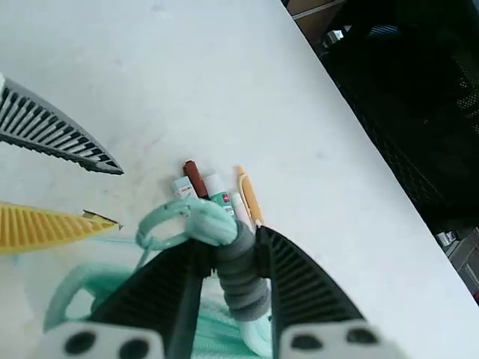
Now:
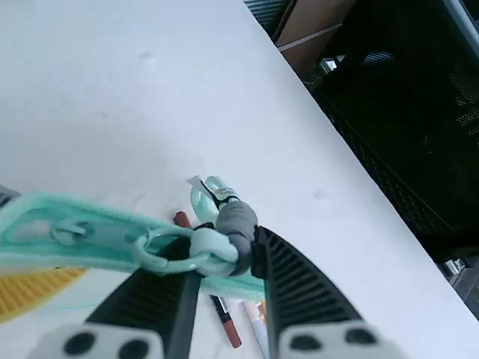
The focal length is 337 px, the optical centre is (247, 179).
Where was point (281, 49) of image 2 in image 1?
[294, 18]
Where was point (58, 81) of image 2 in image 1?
[80, 21]
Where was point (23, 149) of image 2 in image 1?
[46, 84]
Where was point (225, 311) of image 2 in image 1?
hidden
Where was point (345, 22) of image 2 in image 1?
out of view
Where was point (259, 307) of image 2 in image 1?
hidden
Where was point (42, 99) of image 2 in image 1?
[64, 37]
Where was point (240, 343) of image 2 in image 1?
hidden
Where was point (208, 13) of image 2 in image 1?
out of view
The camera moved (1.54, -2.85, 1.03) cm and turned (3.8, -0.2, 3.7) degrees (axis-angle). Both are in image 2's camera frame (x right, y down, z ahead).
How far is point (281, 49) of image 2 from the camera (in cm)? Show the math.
Match in image 1: (294, 18)
Lens distortion: small
Corrected for the turn = (294, 18) rotated by (-3.8, 0.2, -3.7) degrees = (284, 42)
Shift in y = 42 − 49 = -7 px, too small to triangulate
Estimated depth ≈ 115.8 cm
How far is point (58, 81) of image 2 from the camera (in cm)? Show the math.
Match in image 1: (80, 21)
Lens distortion: small
Corrected for the turn = (80, 21) rotated by (-3.8, 0.2, -3.7) degrees = (77, 58)
Shift in y = 58 − 81 = -23 px
Pixels from centre = 58 − 179 = -121 px
Depth = (focal length × move down − pixels from centre × move ahead) ÷ shift = (337 × (-2.85) − (-121) × 1.03) ÷ (-23) = (-960.45 − (-124.63)) ÷ (-23) = -835.82 ÷ (-23) = 36.3 cm
